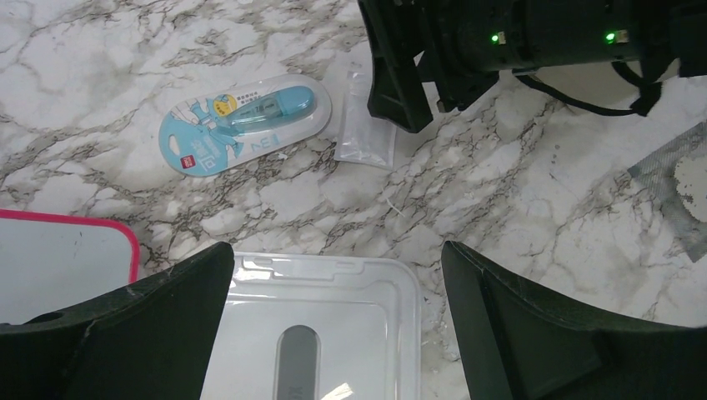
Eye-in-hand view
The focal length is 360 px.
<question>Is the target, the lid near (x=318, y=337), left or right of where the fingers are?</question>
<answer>It's left for the lid near (x=318, y=337).</answer>
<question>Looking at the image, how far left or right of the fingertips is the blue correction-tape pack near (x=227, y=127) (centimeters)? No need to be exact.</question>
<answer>For the blue correction-tape pack near (x=227, y=127): 11 cm to the left.</answer>
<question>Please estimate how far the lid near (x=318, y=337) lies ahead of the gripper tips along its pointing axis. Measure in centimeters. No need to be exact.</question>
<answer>Looks like 3 cm.</answer>
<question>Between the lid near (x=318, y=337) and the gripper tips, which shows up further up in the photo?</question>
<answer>The gripper tips are further up in the photo.</answer>
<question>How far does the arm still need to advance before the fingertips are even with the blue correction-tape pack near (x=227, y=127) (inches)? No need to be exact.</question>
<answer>Close to 8 in.</answer>
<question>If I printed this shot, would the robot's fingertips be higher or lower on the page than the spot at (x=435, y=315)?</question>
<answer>In the shot, the robot's fingertips appear higher than the spot at (x=435, y=315).</answer>
